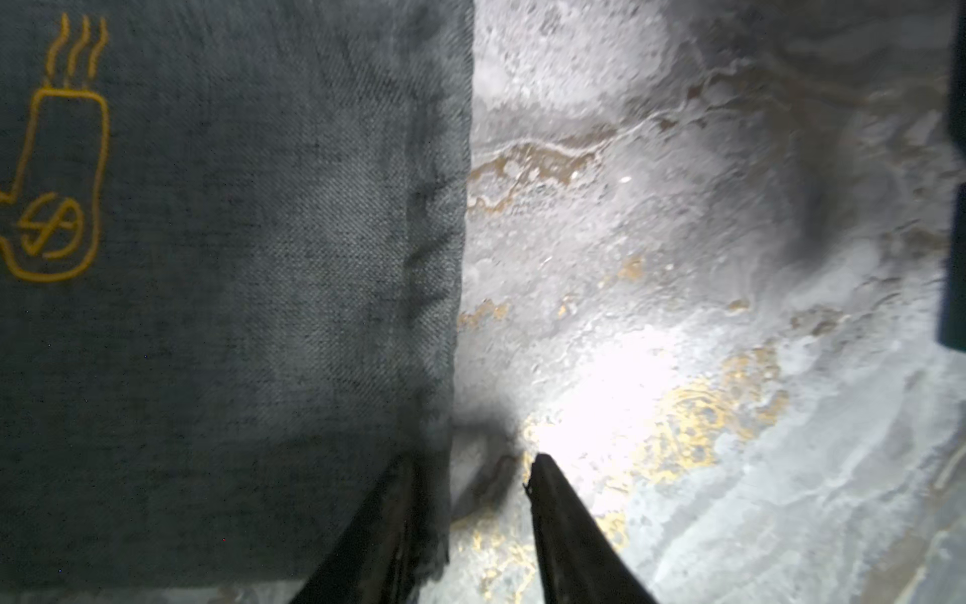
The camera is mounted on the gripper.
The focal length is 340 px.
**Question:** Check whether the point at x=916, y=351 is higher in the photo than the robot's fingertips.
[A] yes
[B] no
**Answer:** A

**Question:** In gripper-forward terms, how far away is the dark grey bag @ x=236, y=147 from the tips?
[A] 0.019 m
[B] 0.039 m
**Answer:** B

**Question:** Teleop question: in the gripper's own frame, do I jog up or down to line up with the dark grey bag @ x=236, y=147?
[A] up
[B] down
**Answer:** A

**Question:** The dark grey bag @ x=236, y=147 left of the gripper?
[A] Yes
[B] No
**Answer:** A

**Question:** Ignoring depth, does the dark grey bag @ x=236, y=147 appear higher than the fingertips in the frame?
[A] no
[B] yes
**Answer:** B

